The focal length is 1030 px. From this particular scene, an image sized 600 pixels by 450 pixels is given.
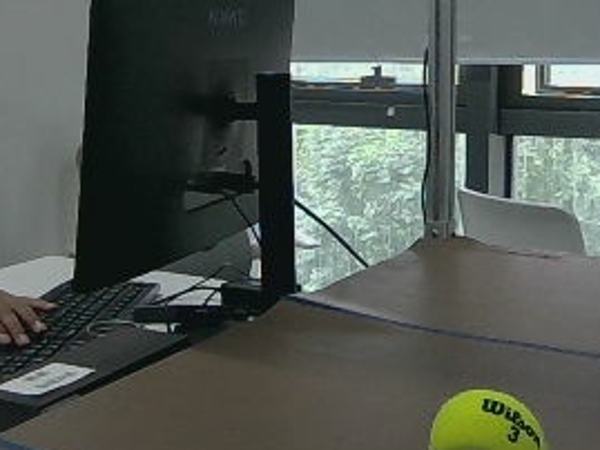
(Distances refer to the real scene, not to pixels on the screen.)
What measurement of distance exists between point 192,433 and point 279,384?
0.374 feet

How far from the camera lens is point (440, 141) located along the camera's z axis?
135.5 cm

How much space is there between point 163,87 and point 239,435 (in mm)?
441

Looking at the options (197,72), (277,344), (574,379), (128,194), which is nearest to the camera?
(574,379)

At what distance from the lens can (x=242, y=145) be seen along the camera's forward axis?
4.147ft

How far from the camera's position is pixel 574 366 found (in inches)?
34.67

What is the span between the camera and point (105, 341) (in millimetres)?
1068

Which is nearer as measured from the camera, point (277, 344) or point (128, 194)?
point (277, 344)

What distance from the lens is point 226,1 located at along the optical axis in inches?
46.39

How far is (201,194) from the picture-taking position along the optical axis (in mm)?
1172

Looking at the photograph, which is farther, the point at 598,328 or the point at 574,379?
the point at 598,328

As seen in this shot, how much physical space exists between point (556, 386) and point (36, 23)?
6.172ft

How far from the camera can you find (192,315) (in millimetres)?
1220

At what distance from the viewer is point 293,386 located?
2.739 ft

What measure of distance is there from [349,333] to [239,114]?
0.35 m

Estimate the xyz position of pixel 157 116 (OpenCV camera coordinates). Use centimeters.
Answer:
(-14.6, -11.1, 105.5)

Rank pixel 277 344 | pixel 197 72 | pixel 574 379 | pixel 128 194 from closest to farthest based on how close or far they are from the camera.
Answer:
pixel 574 379
pixel 277 344
pixel 128 194
pixel 197 72

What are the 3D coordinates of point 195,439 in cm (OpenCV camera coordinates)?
(-7.2, 14.6, 73.0)

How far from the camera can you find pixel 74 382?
3.096 ft

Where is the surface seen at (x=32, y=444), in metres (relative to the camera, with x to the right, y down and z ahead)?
(-0.180, 0.147, 0.721)

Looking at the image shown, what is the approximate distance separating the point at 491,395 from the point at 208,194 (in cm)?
61.3

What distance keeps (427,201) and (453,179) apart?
1.83 inches

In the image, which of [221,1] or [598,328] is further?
[221,1]
